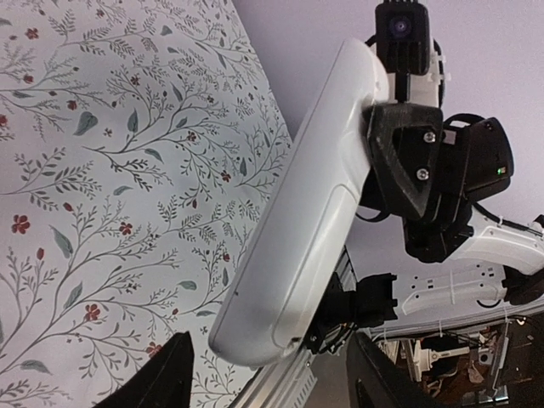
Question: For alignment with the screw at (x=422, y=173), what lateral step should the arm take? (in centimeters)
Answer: I'd say 8.1 cm to the right.

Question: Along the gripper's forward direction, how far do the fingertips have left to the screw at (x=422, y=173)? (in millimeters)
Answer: That'd be 72 mm.

